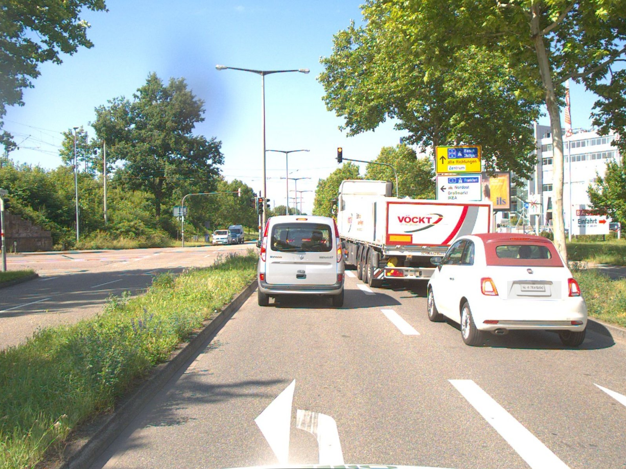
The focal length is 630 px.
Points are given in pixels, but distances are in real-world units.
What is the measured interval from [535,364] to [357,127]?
2363cm

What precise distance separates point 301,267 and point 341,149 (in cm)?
2422

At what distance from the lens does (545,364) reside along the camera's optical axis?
7.30 metres

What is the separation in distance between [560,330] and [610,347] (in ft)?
2.15

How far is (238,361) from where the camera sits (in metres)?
7.36

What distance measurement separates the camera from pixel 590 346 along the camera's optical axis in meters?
8.57

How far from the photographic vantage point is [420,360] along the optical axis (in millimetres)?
7452

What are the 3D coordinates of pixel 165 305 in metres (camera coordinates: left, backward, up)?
(2.41, -10.31, -1.10)

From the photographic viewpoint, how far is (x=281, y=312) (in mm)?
11828

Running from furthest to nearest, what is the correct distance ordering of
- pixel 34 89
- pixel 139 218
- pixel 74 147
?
pixel 139 218 → pixel 74 147 → pixel 34 89

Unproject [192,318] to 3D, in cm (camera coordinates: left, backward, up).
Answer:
(159, -834, -105)

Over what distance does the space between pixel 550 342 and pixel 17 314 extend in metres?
9.99

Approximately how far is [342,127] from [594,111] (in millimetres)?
12747

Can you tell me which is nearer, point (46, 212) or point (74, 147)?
point (46, 212)

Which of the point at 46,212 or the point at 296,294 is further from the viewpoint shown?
the point at 46,212

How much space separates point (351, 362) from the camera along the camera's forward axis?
24.0ft

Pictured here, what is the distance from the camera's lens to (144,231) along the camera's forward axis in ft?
211

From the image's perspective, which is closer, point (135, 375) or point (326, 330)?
point (135, 375)

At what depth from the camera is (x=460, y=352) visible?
7.98m

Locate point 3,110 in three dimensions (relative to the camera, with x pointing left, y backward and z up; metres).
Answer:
(10.66, -21.75, 4.09)

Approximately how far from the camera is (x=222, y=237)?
7634cm

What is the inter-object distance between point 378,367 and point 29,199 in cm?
5440

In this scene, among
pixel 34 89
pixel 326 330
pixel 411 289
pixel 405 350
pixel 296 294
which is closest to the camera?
pixel 405 350
